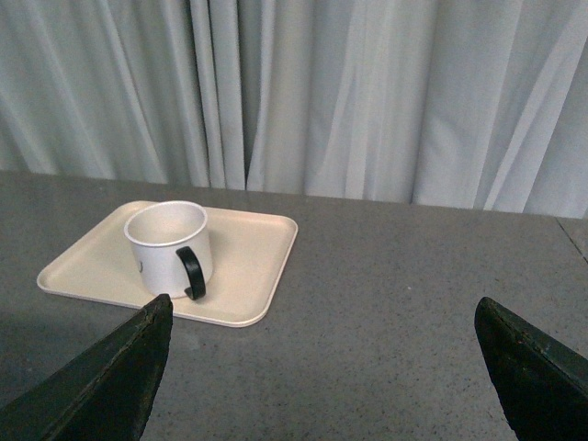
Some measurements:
Looking at this photo, what's the depth of the mug?
A) 46 centimetres
B) 25 centimetres
C) 14 centimetres
A) 46 centimetres
left shift needed to align gripper with the mug?
A) Yes
B) No
A) Yes
